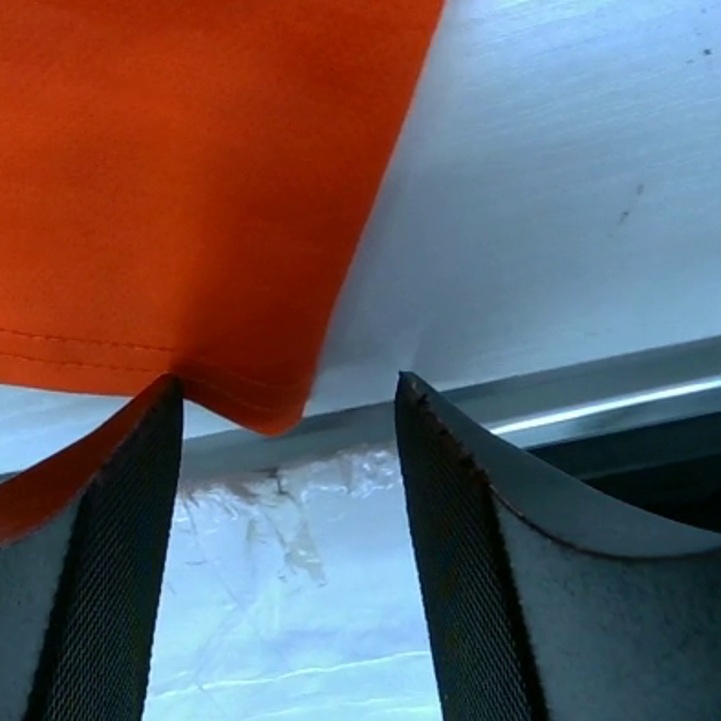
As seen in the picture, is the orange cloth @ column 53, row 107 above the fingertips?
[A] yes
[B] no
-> [A] yes
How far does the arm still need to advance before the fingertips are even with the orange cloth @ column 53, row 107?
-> 15 mm
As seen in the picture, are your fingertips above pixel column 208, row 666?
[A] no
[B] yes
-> [B] yes
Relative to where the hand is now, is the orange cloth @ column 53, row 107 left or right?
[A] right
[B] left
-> [B] left
